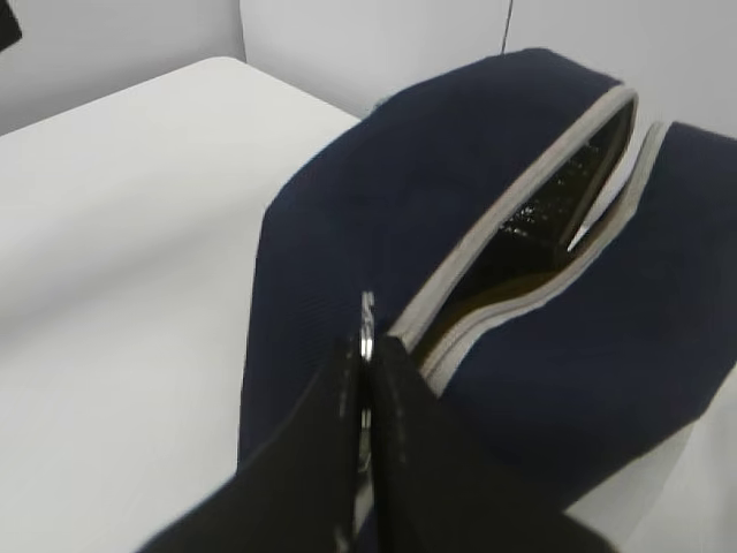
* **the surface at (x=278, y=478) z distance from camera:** 7 cm
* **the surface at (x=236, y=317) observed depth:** 44 cm
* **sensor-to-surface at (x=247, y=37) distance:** 80 cm
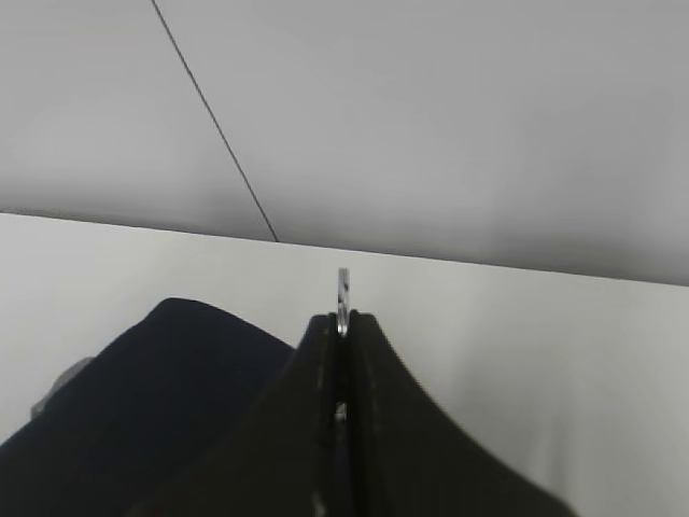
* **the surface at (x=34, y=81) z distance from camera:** 47 cm
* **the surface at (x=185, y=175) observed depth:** 51 cm
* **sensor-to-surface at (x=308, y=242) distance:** 53 cm
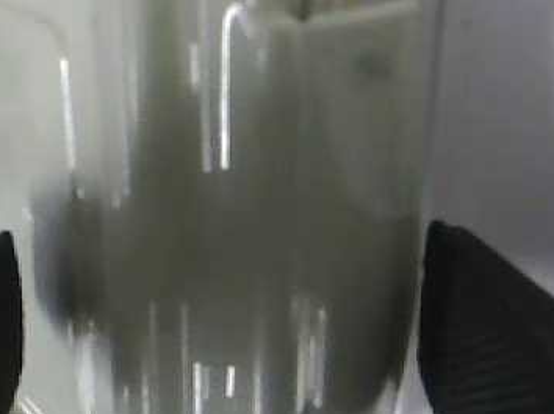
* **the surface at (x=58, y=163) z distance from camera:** 11 cm
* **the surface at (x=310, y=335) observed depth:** 10 cm
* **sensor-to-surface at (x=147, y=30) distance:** 9 cm
